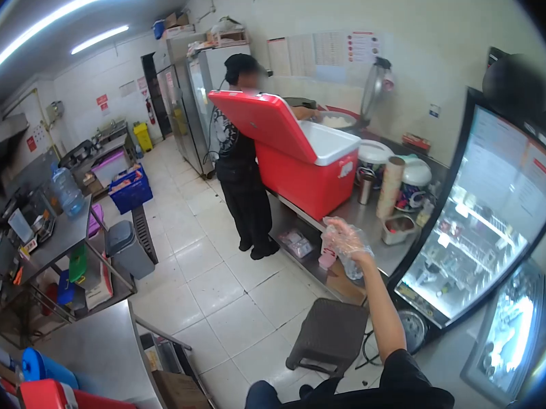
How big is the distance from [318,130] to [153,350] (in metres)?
1.60

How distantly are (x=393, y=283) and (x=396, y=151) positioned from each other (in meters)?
0.87

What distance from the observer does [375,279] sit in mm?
391

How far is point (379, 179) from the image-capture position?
110.8 centimetres

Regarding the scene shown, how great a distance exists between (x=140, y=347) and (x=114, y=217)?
8.135 feet

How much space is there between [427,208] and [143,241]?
2.60 meters

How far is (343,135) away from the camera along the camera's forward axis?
0.98 metres

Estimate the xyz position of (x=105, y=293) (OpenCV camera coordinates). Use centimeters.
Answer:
(-156.2, 85.8, 136.8)

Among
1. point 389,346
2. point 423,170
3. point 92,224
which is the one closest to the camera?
point 389,346

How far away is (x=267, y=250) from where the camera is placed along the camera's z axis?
1.75m

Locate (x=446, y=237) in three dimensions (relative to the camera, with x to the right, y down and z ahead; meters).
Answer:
(0.866, 0.168, 0.768)

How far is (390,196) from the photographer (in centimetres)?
87.4

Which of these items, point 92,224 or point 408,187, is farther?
point 92,224

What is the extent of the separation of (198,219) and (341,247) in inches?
85.13

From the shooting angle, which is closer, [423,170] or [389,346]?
[389,346]

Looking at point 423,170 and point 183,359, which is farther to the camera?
point 183,359

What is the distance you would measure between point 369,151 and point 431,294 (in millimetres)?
1064

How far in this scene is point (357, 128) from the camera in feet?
3.87

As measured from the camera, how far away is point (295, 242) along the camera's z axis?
1.65 meters

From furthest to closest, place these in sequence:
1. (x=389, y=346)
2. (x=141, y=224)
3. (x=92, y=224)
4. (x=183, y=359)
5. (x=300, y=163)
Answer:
(x=141, y=224)
(x=92, y=224)
(x=183, y=359)
(x=300, y=163)
(x=389, y=346)

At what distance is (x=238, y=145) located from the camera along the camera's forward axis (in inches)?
42.21

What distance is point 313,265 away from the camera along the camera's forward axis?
1.53m

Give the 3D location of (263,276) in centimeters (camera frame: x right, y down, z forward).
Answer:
(-7.9, 59.8, 168.2)
